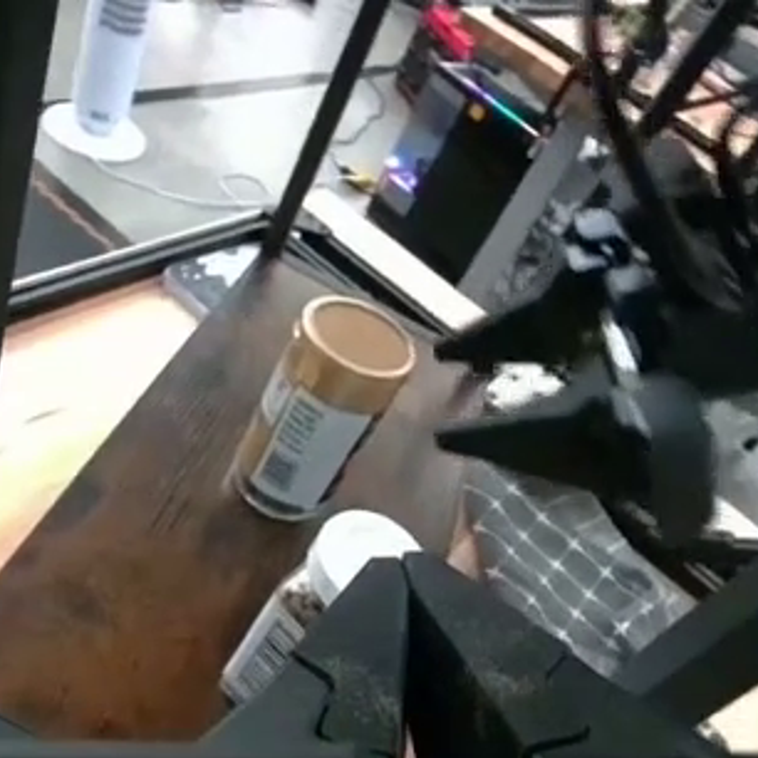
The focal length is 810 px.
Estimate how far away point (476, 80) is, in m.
2.485
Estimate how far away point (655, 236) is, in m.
0.289
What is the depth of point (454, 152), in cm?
261.7
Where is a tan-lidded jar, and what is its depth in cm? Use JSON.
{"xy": [345, 367], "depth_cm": 36.5}
